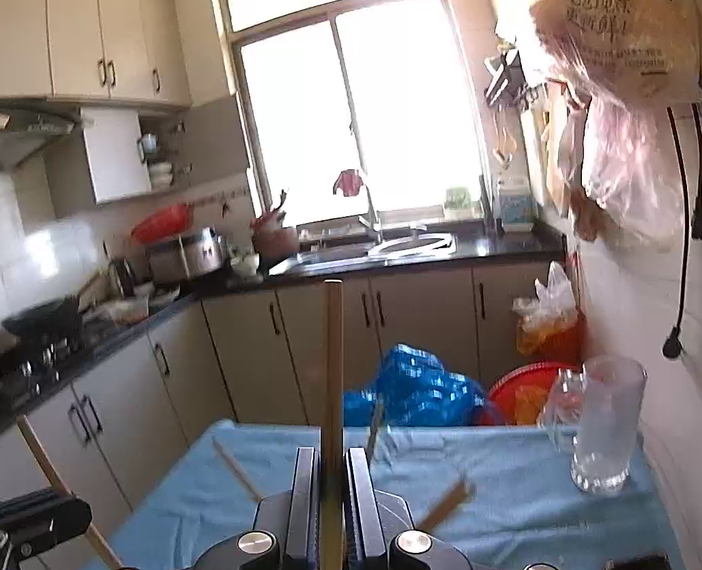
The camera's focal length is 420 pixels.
Which of pixel (159, 294) and pixel (194, 550) is at the front, depth-wise?
A. pixel (159, 294) B. pixel (194, 550)
=> B.
how far between pixel (438, 309) and pixel (194, 550)
A. 121 cm B. 176 cm
=> A.
When you look at this picture and think about how far things are from the camera, which would you say is nearer, pixel (178, 393) or pixel (124, 375)?
A. pixel (124, 375) B. pixel (178, 393)
=> A.
Is it the case that pixel (272, 333) is closer to the camera than pixel (525, 249)?
A. No B. Yes
=> A.
Depth reading at pixel (438, 309)?
A. 148 cm B. 83 cm
=> A.
How much distance lies between pixel (159, 294) and pixel (272, 333), point to point?
A. 51 cm B. 77 cm C. 22 cm D. 33 cm
=> A.
